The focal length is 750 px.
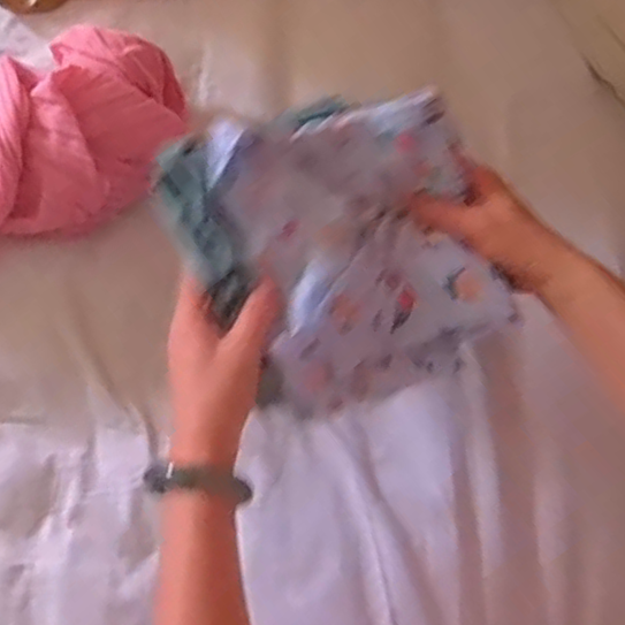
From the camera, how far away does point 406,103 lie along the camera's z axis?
540 mm

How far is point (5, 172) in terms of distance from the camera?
0.56 metres

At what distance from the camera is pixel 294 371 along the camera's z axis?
1.609 ft

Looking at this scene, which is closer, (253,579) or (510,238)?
(510,238)

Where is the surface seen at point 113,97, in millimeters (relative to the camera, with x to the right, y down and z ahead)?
(-166, -180, 595)

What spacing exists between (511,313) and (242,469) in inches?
9.44

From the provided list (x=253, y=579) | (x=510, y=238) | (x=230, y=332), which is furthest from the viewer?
(x=253, y=579)

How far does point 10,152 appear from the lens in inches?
22.06

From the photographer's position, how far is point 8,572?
57.0 cm

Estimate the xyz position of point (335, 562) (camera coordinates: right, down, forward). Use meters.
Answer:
(0.014, 0.186, 0.608)

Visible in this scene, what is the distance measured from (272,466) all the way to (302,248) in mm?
198

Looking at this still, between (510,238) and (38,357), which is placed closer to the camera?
(510,238)

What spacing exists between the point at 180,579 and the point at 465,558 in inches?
11.45

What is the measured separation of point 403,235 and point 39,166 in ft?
0.95

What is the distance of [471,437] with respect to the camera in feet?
2.13

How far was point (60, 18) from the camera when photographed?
67.1 centimetres

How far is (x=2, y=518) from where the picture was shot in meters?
0.58

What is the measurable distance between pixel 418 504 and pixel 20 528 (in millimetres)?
310

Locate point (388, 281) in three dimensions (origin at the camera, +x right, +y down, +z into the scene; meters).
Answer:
(0.051, -0.024, 0.536)

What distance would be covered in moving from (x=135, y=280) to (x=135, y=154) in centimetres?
11.0

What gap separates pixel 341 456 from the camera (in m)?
0.63

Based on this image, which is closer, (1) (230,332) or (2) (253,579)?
(1) (230,332)

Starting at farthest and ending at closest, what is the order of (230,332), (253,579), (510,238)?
(253,579), (510,238), (230,332)
